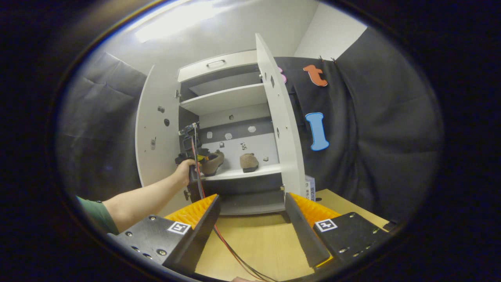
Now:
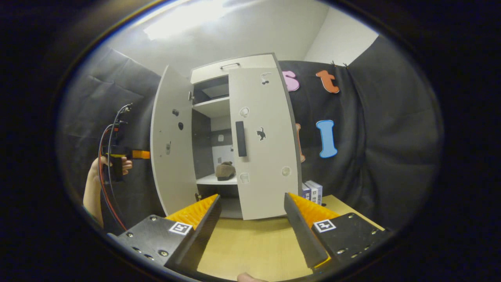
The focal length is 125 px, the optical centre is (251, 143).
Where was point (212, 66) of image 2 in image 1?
[198, 64]
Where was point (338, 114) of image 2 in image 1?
[328, 107]
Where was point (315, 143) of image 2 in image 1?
[305, 136]
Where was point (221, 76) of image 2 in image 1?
[207, 73]
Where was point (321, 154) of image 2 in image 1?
[313, 147]
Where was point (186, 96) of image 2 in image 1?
[173, 94]
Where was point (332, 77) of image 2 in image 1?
[319, 71]
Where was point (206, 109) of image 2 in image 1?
[193, 106]
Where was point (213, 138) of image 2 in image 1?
[201, 135]
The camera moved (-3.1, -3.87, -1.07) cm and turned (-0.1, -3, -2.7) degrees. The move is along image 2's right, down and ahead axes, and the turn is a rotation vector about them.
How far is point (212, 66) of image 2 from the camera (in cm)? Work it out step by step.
In image 1: (198, 64)
Lens distortion: too large to triangulate
Estimated depth ~ 61.7 cm
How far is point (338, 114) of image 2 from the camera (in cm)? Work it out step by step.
In image 1: (328, 107)
Lens distortion: too large to triangulate
Estimated depth ~ 81.4 cm
